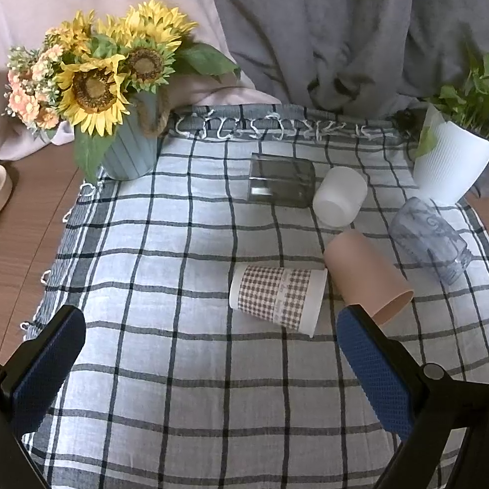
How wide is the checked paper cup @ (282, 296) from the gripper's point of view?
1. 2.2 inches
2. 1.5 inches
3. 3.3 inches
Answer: 1.
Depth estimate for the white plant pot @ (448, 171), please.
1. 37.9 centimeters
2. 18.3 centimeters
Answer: 1.
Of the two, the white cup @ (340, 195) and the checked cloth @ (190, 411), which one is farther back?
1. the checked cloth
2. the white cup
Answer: 2.
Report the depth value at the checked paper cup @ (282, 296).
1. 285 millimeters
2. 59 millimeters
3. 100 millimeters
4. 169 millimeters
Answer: 1.
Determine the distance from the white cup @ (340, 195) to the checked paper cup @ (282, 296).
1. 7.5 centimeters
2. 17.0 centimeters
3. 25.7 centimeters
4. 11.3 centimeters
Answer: 2.
